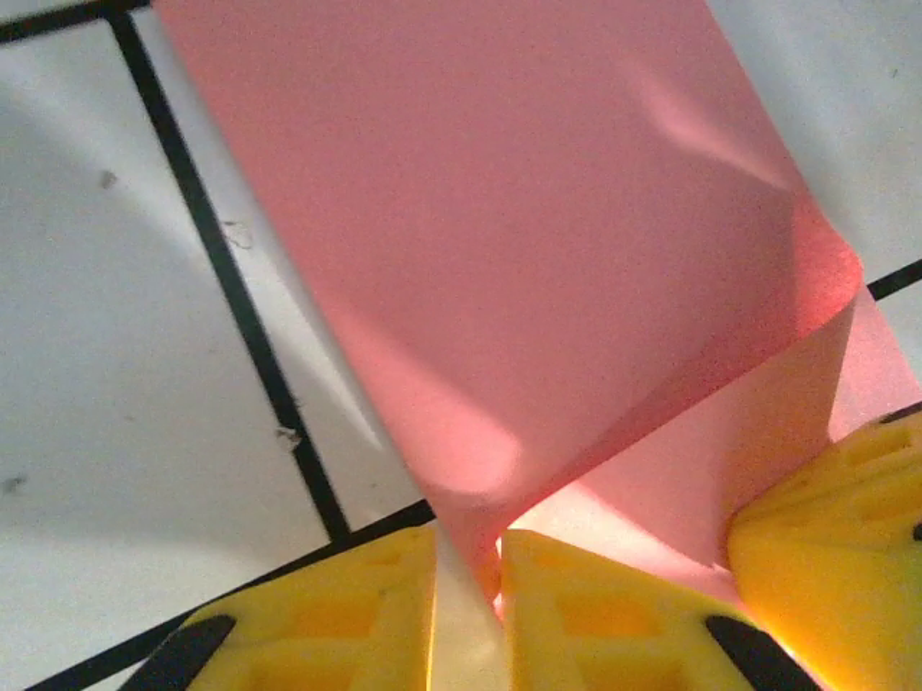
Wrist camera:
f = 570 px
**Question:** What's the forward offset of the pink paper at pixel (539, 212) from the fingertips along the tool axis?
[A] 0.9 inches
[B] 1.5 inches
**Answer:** B

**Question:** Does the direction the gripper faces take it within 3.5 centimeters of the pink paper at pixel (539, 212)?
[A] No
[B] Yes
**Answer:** A

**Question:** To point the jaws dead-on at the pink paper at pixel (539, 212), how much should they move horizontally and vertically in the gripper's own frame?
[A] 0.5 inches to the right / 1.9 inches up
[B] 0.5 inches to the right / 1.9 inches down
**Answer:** A

